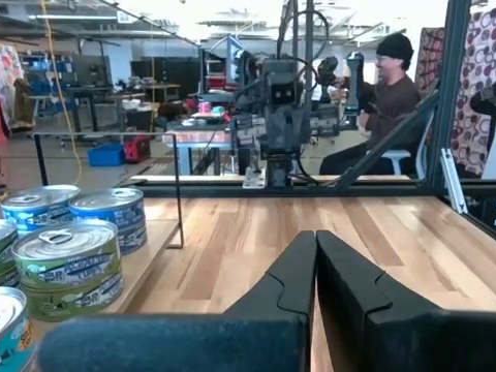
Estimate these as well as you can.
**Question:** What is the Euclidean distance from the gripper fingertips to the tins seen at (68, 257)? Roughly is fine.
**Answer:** Roughly 0.27 metres

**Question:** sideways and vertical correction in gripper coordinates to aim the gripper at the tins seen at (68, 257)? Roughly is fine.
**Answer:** 0.20 metres left / 0.10 metres down

